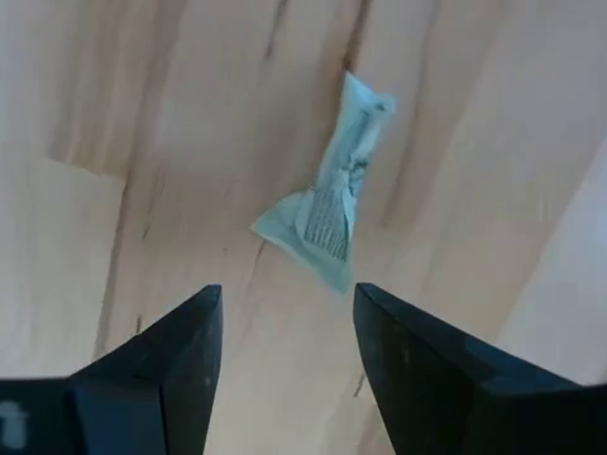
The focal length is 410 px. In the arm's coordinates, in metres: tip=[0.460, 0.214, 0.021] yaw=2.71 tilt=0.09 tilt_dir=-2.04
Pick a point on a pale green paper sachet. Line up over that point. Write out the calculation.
Pale green paper sachet: pixel (307, 225)
Spot straight below the gripper: (287, 276)
Offset right in the image ≈ 0.004 m
Offset up in the image ≈ 0.020 m
Image right, in the arm's axes = (cos(yaw), sin(yaw)) = (cos(2.71), sin(2.71)) = (-0.908, 0.418)
Image up, in the arm's axes = (-sin(yaw), cos(yaw)) = (-0.418, -0.908)
Move = offset right × image right + offset up × image up = 0.004 × (-0.908, 0.418) + 0.020 × (-0.418, -0.908) = (-0.012, -0.016) m
Goal = tip + move = (0.460, 0.214) + (-0.012, -0.016) = (0.448, 0.198) m
Length of the move = √((-0.012)² + (-0.016)²) = 0.02000 m
Lined up to begin with (within 0.02 m)? 0.02000 ≥ 0.02, so no
